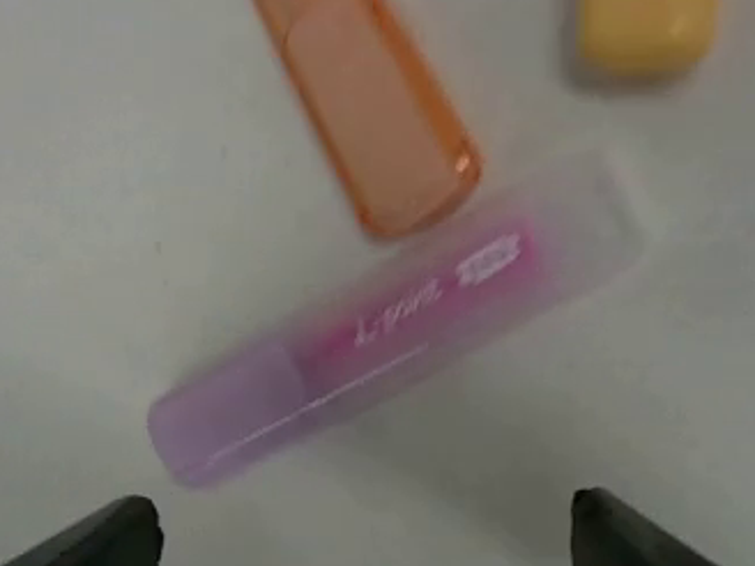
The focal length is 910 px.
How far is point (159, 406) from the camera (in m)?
0.21
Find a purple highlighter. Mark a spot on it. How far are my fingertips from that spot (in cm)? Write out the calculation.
Where the fingertips would meet: pixel (363, 513), depth ≈ 14.9 cm
Purple highlighter: pixel (392, 343), depth ≈ 18.4 cm
Forward = object depth - fingertip depth = 18.4 - 14.9 = 3.5 cm
Right of the fingertips ≈ 0.5 cm
Down from the fingertips ≈ -3.0 cm
Distance = √(forward² + right² + down²) = √(3.5² + 0.5² + (-3.0)²) = 4.6 cm
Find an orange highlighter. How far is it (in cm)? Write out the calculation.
Pixel: (346, 44)
Opposite edges: (285, 70), (395, 16)
Apparent size = √((395 - 285)² + (70 - 16)²) = 123 px
Real size ≈ 2.5 cm
Distance from the camera = focal length × real size / apparent size = 910 × 2.5 / 123 = 18.5 cm
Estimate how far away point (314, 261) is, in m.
0.20
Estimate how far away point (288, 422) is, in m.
0.19
